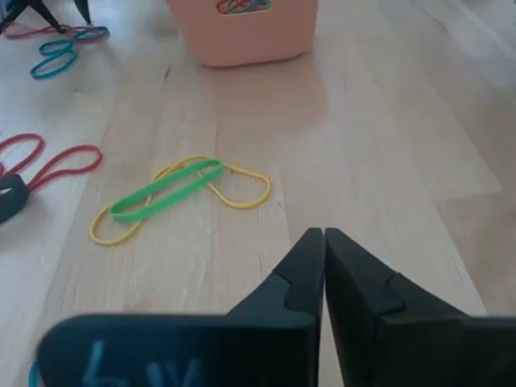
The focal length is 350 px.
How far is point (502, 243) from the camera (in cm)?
19.8
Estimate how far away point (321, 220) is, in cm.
21.7
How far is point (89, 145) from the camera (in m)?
0.278
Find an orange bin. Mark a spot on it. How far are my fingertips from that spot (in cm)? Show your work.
Where the fingertips would meet: at (325, 253), depth ≈ 10.9 cm
Orange bin: at (266, 36), depth ≈ 31.7 cm
Ahead = object depth − fingertip depth = 31.7 − 10.9 = 20.8 cm
Right of the fingertips ≈ -3.3 cm
Down from the fingertips ≈ -16.2 cm
Straight-line distance = √(ahead² + right² + down²) = √(20.8² + (-3.3)² + (-16.2)²) = 26.6 cm
